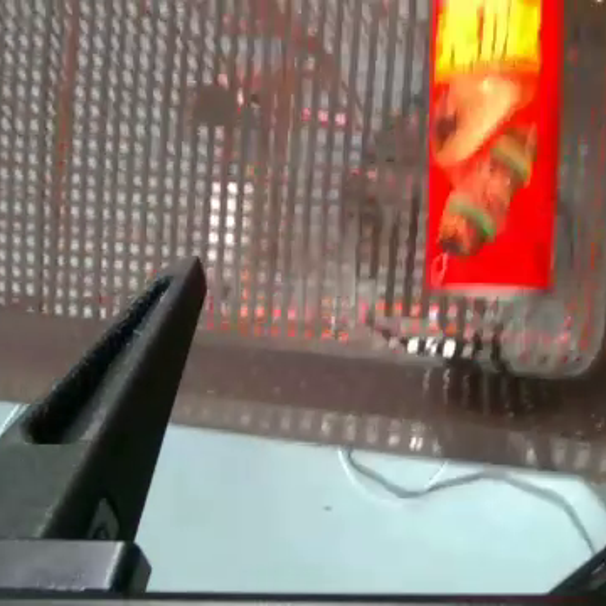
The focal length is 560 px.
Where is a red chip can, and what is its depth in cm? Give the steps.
Pixel: (497, 36)
Edges: (430, 145), (556, 149)
Size in the image = √((556 − 430)² + (149 − 145)²) = 126 px
True size ≈ 6.1 cm
Depth = focal length × true size ÷ size in the image = 560 × 6.1 ÷ 126 = 27.1 cm
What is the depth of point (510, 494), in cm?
108.6
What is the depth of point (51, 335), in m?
0.336
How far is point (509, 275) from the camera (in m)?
0.266
